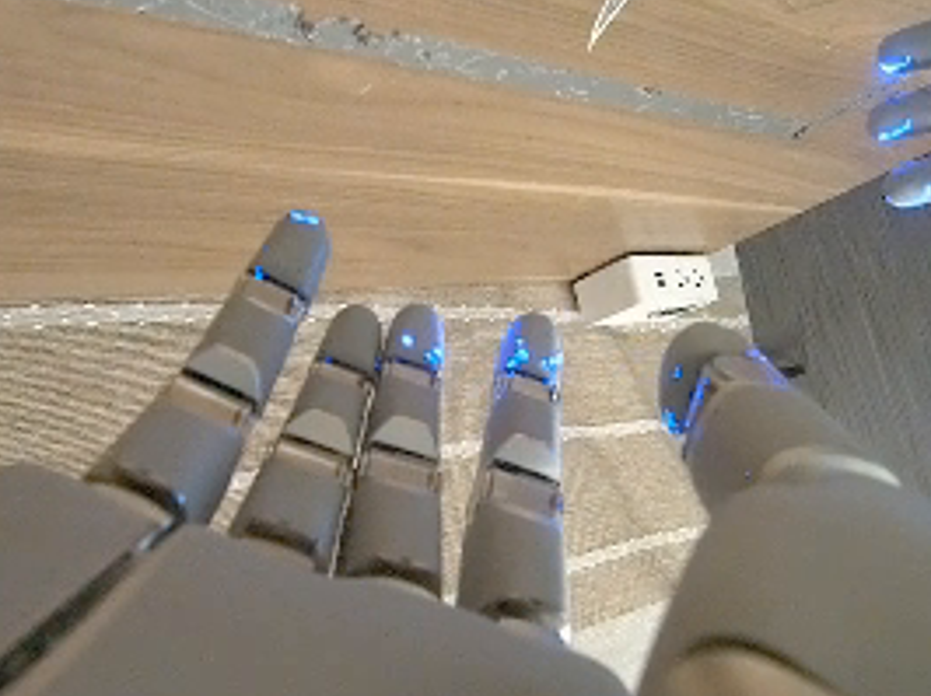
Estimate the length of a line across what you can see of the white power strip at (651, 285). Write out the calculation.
Actual size: about 14.2 cm
Edge pixels: (575, 296), (711, 278)
Size in the image = sqrt((711 - 575)^2 + (296 - 278)^2) = 137 px
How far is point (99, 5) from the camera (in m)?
0.239
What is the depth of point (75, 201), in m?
0.353
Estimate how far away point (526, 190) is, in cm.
49.2
